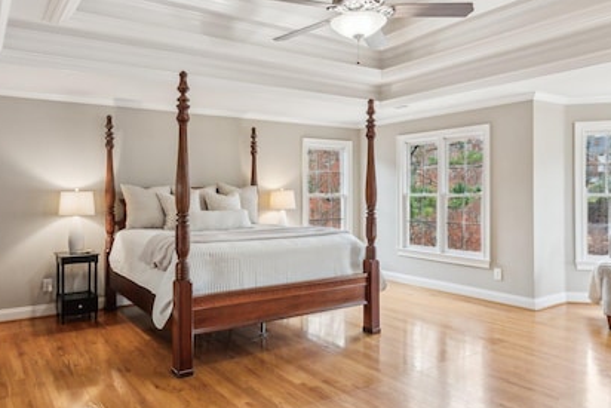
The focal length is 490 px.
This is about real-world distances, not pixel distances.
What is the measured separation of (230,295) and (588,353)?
2.84 m

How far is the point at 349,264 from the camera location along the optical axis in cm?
440

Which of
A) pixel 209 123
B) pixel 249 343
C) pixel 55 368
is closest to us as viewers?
pixel 55 368

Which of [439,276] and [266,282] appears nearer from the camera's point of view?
[266,282]

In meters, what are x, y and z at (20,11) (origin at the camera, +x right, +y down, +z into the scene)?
(-1.97, -1.33, 3.17)

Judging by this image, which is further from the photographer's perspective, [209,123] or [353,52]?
[209,123]

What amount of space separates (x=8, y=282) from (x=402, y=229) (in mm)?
4873

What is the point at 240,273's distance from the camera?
3.68m

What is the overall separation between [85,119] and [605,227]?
5.90 meters

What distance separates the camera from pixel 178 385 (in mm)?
3217

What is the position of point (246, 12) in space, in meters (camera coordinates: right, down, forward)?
(-0.49, -1.58, 3.98)

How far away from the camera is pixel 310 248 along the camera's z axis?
4.14m

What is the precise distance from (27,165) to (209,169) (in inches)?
81.6

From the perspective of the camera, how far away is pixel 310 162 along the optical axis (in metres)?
7.14

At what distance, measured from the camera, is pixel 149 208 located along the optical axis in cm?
508

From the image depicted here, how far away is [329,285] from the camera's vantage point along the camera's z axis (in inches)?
165

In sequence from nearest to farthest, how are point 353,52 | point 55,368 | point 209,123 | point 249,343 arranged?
point 55,368, point 249,343, point 353,52, point 209,123

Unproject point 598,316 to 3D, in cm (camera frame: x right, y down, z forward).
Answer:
(293, 113, 523)

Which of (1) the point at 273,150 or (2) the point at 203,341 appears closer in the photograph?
(2) the point at 203,341

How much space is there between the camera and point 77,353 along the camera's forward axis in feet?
12.3

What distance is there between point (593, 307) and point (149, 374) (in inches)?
188

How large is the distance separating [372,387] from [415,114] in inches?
162

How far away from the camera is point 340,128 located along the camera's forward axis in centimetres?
739
